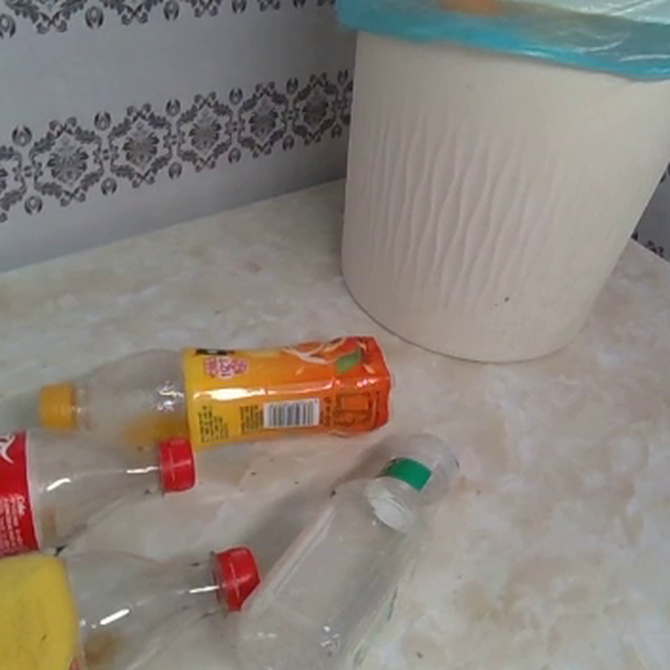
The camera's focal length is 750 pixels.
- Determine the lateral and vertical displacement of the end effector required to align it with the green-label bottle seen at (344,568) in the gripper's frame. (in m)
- Left 0.038 m / down 0.195 m
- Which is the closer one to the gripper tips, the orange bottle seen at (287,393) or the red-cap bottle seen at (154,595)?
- The red-cap bottle
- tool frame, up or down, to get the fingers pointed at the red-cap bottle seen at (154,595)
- Down
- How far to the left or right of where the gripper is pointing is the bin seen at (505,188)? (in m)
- Right 0.054 m
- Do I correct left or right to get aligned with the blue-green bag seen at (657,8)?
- Right
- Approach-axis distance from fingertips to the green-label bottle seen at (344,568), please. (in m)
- 0.207 m
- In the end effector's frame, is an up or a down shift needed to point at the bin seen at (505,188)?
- Down
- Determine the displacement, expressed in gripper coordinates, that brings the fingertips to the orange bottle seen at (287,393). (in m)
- Left 0.080 m / down 0.159 m / forward 0.313 m
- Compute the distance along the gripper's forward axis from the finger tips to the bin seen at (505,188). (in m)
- 0.403 m
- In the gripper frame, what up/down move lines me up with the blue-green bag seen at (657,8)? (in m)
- Up 0.051 m
